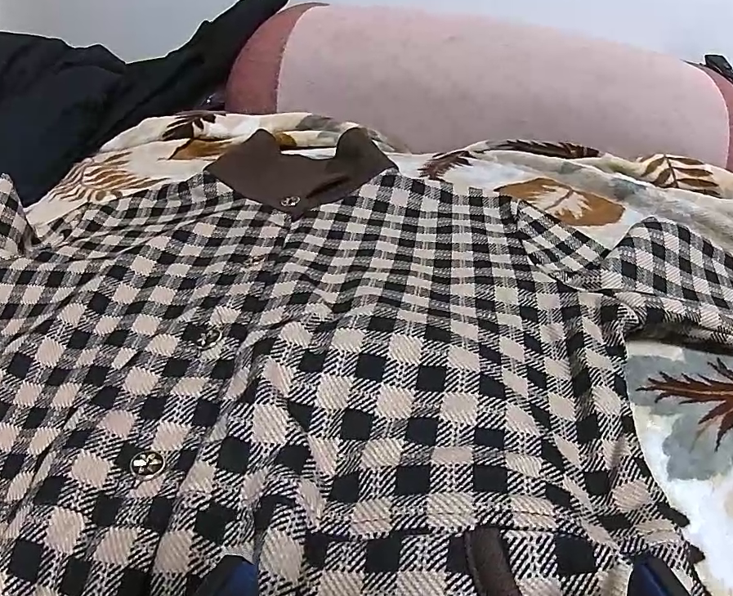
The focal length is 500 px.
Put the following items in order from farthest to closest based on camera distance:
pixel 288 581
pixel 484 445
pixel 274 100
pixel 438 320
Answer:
pixel 274 100 → pixel 438 320 → pixel 484 445 → pixel 288 581

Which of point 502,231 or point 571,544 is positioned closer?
point 571,544

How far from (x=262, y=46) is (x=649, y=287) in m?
0.611

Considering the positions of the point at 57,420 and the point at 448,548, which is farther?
the point at 57,420

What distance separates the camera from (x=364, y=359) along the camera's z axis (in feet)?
0.688

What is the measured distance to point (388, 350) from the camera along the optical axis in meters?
0.214

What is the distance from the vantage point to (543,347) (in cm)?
25.0

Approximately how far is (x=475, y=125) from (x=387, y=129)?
0.112 metres

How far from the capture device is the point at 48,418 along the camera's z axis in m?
0.197

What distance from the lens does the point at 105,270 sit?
0.948 ft

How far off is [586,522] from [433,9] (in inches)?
28.17

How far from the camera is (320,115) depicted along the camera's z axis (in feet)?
2.115

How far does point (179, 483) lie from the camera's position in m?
0.160

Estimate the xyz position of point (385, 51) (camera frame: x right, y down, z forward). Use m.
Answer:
(0.013, -0.335, 0.621)

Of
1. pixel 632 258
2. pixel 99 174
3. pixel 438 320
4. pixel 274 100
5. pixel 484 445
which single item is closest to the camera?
pixel 484 445

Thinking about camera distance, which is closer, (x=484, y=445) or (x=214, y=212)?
(x=484, y=445)

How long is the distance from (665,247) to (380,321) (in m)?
0.222

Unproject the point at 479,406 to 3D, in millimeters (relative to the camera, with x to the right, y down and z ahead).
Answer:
(44, 42, 189)

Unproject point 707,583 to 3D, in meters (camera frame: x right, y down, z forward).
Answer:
(0.124, 0.099, 0.129)

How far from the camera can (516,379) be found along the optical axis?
0.212m

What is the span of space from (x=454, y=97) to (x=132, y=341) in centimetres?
51.8

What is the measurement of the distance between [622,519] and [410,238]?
0.258 m

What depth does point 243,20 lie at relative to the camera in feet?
2.217
